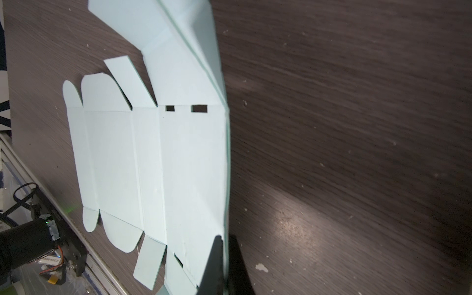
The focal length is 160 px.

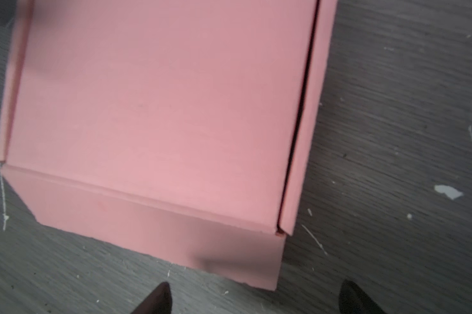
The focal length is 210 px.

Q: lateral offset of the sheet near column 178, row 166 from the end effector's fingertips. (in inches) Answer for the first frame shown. Just about 1.6 inches left.
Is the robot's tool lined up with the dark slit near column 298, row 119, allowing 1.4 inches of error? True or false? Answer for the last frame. false
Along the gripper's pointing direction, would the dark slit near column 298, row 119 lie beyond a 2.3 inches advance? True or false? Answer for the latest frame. false
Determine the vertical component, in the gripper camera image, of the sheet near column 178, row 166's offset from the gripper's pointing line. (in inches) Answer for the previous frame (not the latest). Should be 0.3 inches up.
